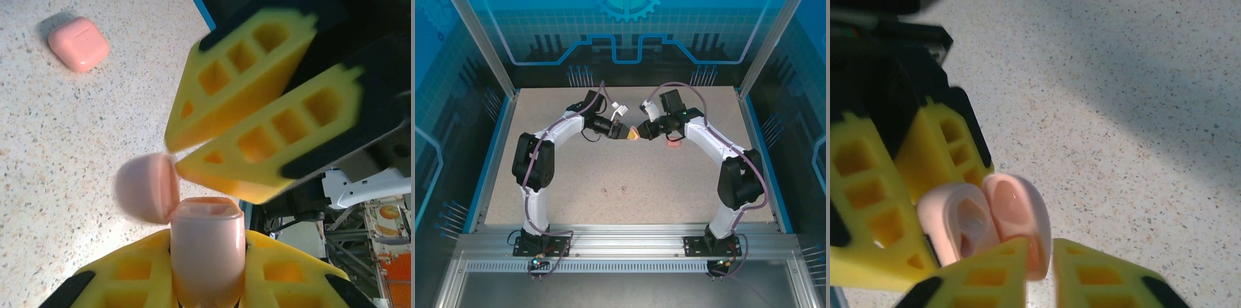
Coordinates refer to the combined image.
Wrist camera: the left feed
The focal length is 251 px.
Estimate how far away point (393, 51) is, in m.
0.072
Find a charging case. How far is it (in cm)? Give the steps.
Pixel: (206, 263)
Edges: (169, 252), (245, 252)
Size in the image = 245 - 169 = 76 px
Real size ≈ 2.1 cm
Distance from the camera = focal length × real size / size in the image = 251 × 2.1 / 76 = 6.9 cm
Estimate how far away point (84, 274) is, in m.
0.066
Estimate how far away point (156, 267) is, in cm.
6.9
